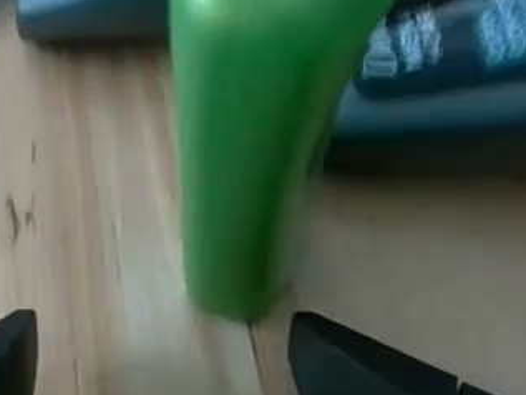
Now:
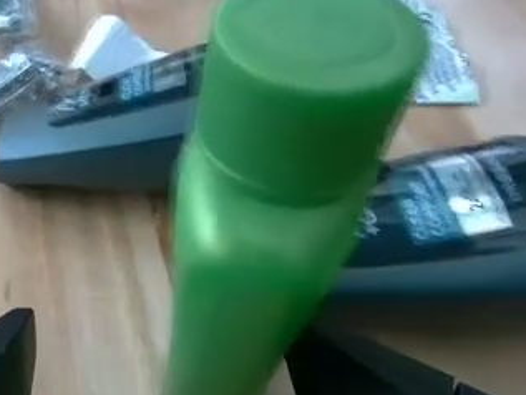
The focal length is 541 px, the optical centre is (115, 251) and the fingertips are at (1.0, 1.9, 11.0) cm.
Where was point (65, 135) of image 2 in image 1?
out of view
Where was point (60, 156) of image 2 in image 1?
[85, 3]
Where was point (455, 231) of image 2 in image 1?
out of view
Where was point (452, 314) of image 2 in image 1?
out of view
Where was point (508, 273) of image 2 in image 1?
out of view
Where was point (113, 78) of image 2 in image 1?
out of view
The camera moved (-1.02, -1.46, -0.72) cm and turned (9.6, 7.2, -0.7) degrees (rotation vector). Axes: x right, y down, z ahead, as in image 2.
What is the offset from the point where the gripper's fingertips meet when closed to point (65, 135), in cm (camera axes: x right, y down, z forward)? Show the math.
Match in image 1: out of view, so can't triangulate
Depth by eye ≈ 15.7 cm
Right of the camera = (x - centre x) · depth / focal length = (65 - 115) · 15.7 / 541 = -1.5 cm
Down from the camera = (y - centre y) · depth / focal length = (135 - 251) · 15.7 / 541 = -3.4 cm
Offset = (right, down, depth) - fingertips = (-1.5, -3.4, 15.7) - (1.0, 1.9, 11.0) = (-2.5, -5.3, 4.7) cm
If I closed now, would that point be between the fingertips? no
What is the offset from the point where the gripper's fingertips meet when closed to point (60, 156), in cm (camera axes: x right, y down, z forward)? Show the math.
Match in image 1: (85, 3)
Lens distortion: small
With the camera's turn undone = (85, 3) rotated by (-9.6, -7.2, 0.7) degrees = (22, 102)
Disparity in y = 102 - 156 = -54 px
Pixels from centre = 102 - 251 = -149 px
Depth = (focal length · move down - pixels from centre · move ahead) / disparity = (541 · (-1.46) - (-149) · (-0.72)) / (-54) = (-789.86 - 107.28) / (-54) = -897.14 / (-54) = 16.6 cm
Right of the camera = (x - centre x) · depth / focal length = (60 - 115) · 16.6 / 541 = -1.7 cm
Down from the camera = (y - centre y) · depth / focal length = (156 - 251) · 16.6 / 541 = -2.9 cm
Offset = (right, down, depth) - fingertips = (-1.7, -2.9, 16.6) - (1.0, 1.9, 11.0) = (-2.7, -4.8, 5.6) cm
If I closed now, would that point be between the fingertips? no
